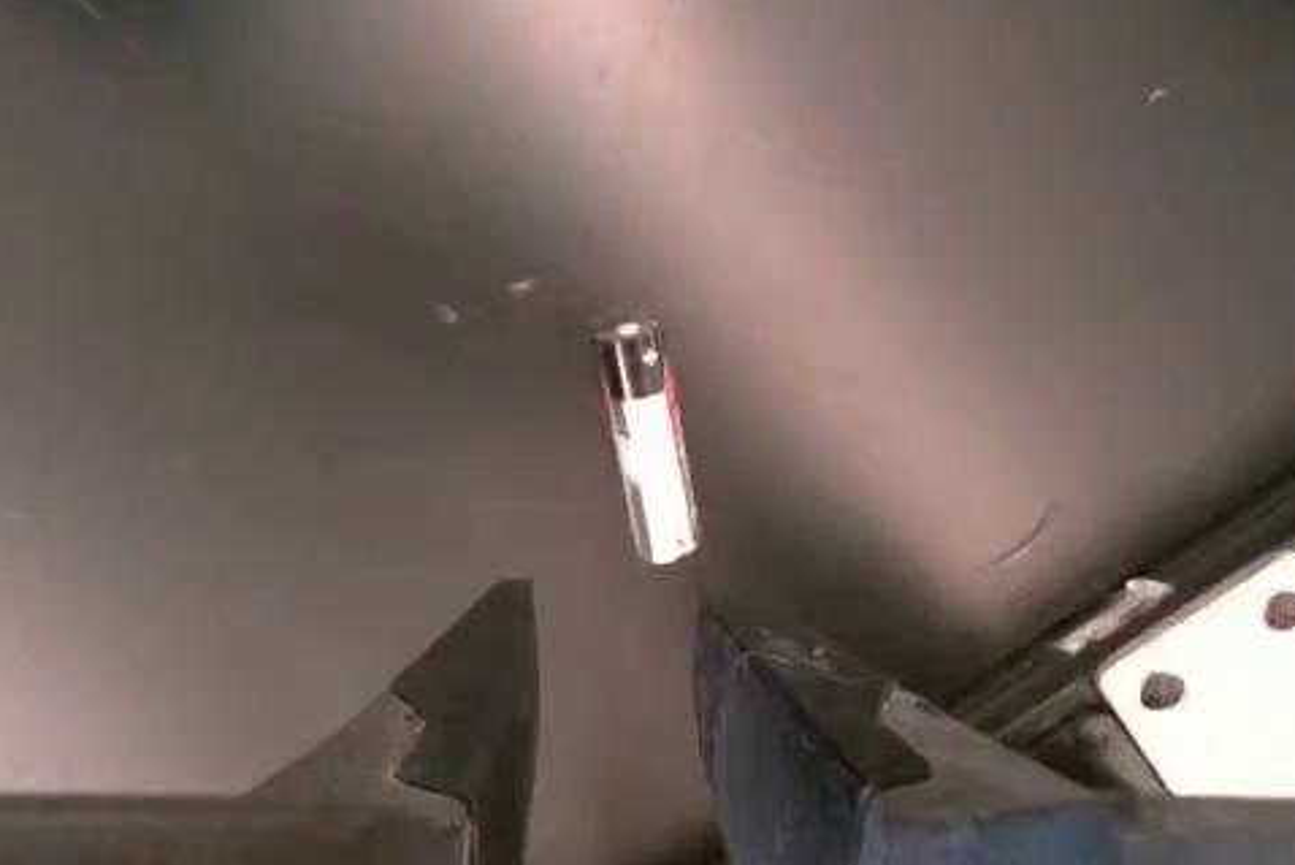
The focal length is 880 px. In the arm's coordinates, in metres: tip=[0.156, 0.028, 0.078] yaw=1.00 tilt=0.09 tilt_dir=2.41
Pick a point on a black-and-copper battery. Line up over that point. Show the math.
Black-and-copper battery: at (629, 343)
Going straight down, the gripper lands at: (563, 448)
Gap right in the image ~ 0.015 m
Gap up in the image ~ 0.024 m
Image right, in the arm's axes = (cos(yaw), sin(yaw)) = (cos(1.00), sin(1.00)) = (0.540, 0.841)
Image up, in the arm's axes = (-sin(yaw), cos(yaw)) = (-0.841, 0.540)
Move = gap right * image right + gap up * image up = 0.015 * (0.540, 0.841) + 0.024 * (-0.841, 0.540) = (-0.012, 0.026) m
Target = tip + move = (0.156, 0.028) + (-0.012, 0.026) = (0.144, 0.054) m
Distance to move = sqrt((-0.012)**2 + 0.026**2) = 0.029 m
Lined up to begin with (within 0.02 m)? 0.029 >= 0.02, so no
